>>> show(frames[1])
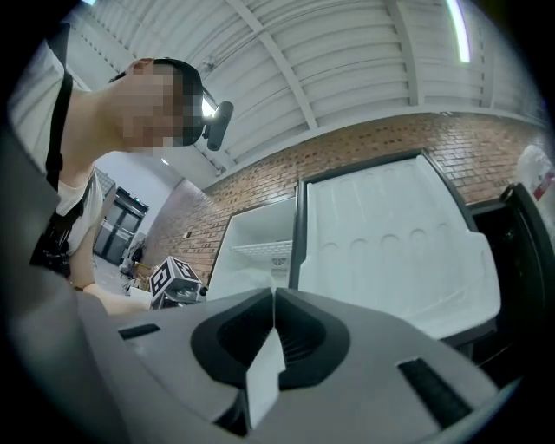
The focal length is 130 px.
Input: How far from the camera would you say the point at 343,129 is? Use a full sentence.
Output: The z-distance from the camera to the point at 343,129 is 1.15m.
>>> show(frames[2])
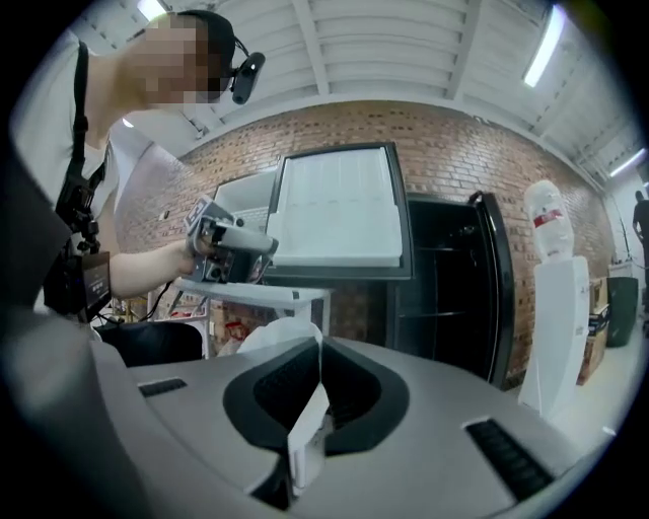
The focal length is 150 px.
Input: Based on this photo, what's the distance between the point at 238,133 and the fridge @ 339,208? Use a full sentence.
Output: The segment joining the point at 238,133 and the fridge @ 339,208 has a length of 1.81m.
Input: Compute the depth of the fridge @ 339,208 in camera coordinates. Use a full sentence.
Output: The distance between the camera and the fridge @ 339,208 comes out to 0.40m.
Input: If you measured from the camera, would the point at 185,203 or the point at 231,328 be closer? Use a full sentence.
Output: Measured from the camera, the closer of the point at 185,203 and the point at 231,328 is the point at 231,328.
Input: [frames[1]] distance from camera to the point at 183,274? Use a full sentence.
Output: The distance from the camera to the point at 183,274 is 0.20m.
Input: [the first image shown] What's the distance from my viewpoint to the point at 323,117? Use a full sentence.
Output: The point at 323,117 is at a depth of 1.36m.
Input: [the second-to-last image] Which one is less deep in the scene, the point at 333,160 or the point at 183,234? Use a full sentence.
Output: Out of the point at 333,160 and the point at 183,234, closest to the camera is the point at 333,160.
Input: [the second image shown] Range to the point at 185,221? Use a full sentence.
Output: The point at 185,221 has a depth from the camera of 0.21m.
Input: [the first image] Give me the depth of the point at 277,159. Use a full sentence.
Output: The point at 277,159 appears at a camera distance of 1.45m.
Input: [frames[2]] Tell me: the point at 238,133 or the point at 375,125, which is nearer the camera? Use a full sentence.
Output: From the camera's viewpoint, the closer of the point at 238,133 and the point at 375,125 is the point at 375,125.
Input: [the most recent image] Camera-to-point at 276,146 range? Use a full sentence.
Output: Seen from the camera, the point at 276,146 lies at a depth of 1.09m.
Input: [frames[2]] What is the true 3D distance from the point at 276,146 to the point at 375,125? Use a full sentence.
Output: Measured in 3D, the distance from the point at 276,146 to the point at 375,125 is 0.82m.
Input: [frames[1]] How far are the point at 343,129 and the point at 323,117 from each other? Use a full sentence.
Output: The distance separating the point at 343,129 and the point at 323,117 is roughly 0.42m.
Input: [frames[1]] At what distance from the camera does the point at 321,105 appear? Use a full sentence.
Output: Along the camera's viewing axis, the point at 321,105 is 1.25m out.
